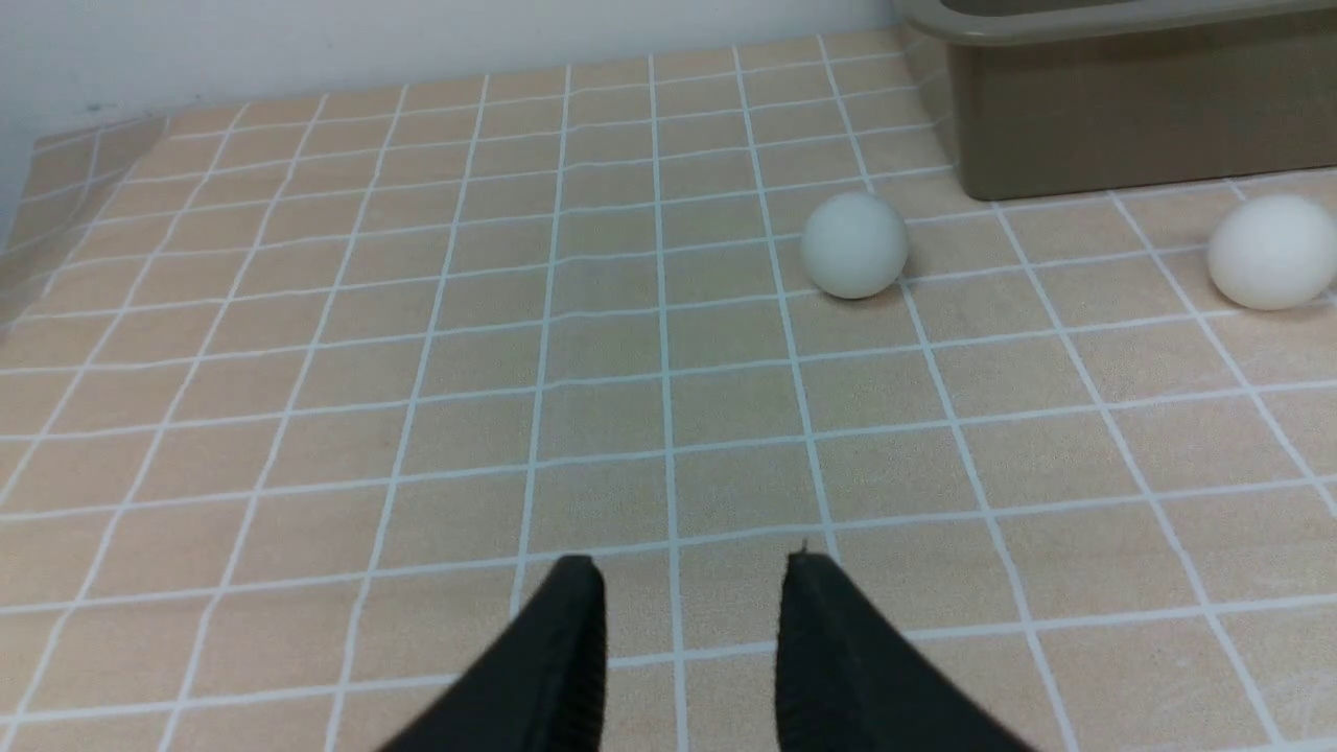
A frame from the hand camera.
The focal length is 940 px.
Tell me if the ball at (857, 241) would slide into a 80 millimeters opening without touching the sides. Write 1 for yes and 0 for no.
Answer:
1
